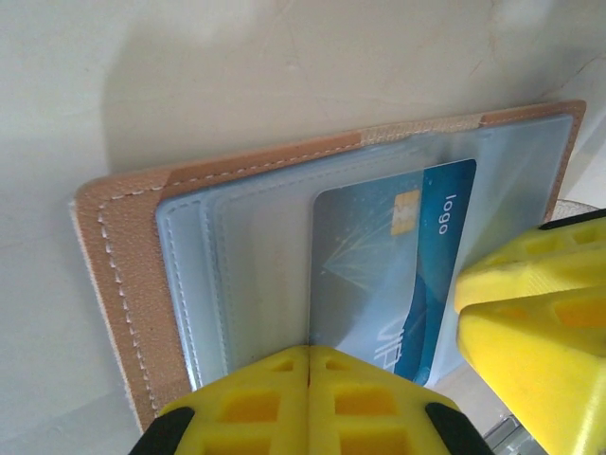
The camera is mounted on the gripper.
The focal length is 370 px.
the spot at (x=516, y=137) distance to camera (meters) = 0.110
range to the spot at (x=523, y=237) (meters) = 0.124
camera-to-spot at (x=203, y=127) distance (meters) = 0.066
